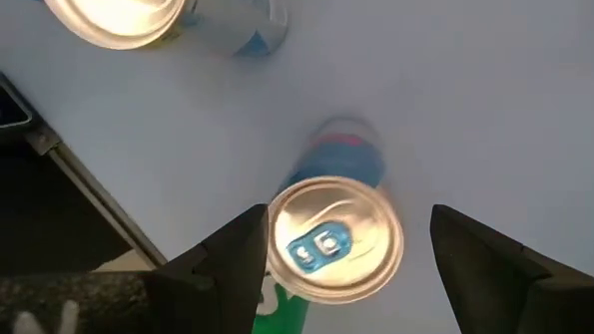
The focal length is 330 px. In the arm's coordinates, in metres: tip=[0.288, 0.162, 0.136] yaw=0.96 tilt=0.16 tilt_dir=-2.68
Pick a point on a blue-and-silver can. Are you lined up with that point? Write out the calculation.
Blue-and-silver can: at (335, 238)
Going straight down, the gripper lands at: (354, 213)
Offset right in the picture ≈ -0.006 m
Offset up in the picture ≈ -0.009 m
Picture right, in the arm's axes = (cos(yaw), sin(yaw)) = (cos(0.96), sin(0.96)) = (0.574, 0.819)
Picture up, in the arm's axes = (-sin(yaw), cos(yaw)) = (-0.819, 0.574)
Move = offset right × picture right + offset up × picture up = -0.006 × (0.574, 0.819) + (-0.009) × (-0.819, 0.574) = (0.004, -0.010) m
New position = tip + move = (0.288, 0.162) + (0.004, -0.010) = (0.292, 0.152) m
Length of the move = √(0.004² + (-0.010)²) = 0.011 m
Lined up (within 0.02 m)? 0.011 < 0.02, so yes
